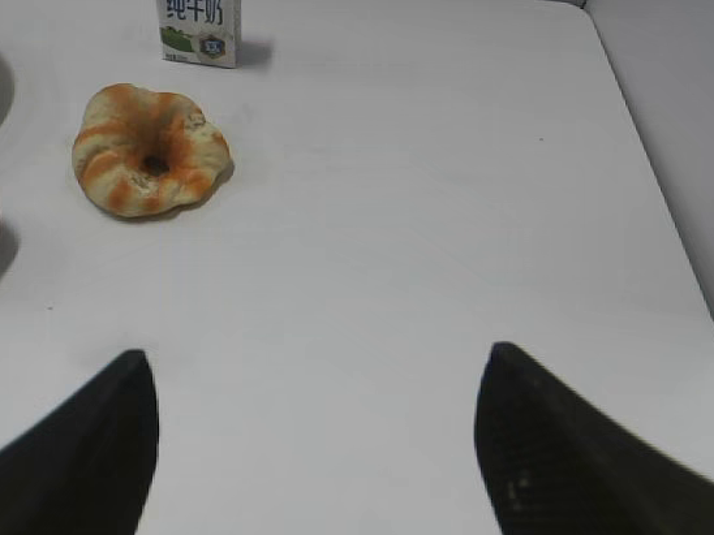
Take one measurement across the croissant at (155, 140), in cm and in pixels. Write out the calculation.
Real span: about 8.6 cm
Endpoints: (140, 218), (165, 93)
Apparent span = sqrt((165 - 140)^2 + (218 - 93)^2) = 127 px
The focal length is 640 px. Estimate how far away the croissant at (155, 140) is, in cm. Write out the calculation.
Depth = focal length * real span / apparent span = 640 * 8.6 / 127 = 43.3 cm
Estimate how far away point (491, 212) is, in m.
0.42
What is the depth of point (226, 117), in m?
0.48
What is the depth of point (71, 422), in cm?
9.1
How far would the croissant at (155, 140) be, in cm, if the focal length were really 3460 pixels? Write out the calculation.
Depth = focal length * real span / apparent span = 3460 * 8.6 / 127 = 234.3 cm
